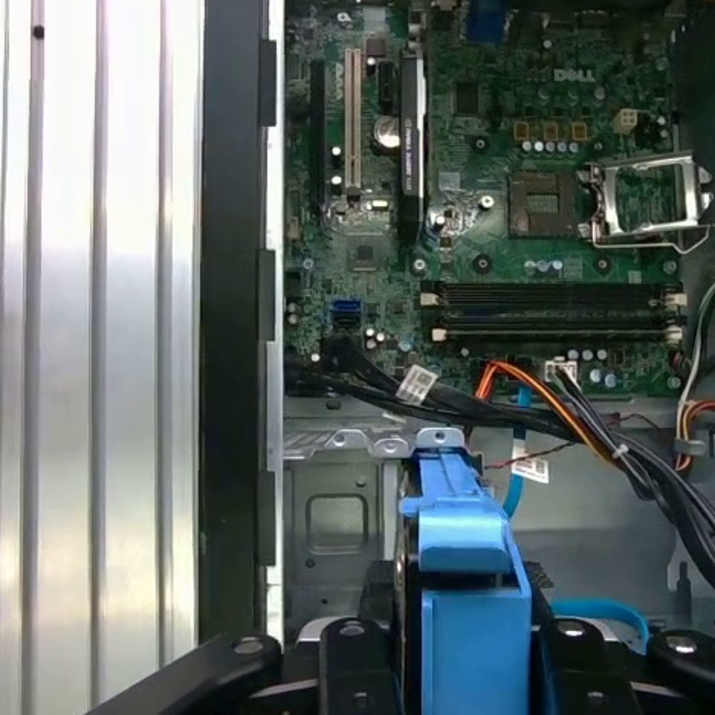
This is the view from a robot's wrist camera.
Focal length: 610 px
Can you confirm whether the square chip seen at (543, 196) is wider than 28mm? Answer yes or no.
Yes.
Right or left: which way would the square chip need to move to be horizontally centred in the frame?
left
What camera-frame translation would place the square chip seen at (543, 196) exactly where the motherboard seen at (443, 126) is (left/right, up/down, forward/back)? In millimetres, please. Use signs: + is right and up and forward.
-62, 44, 1
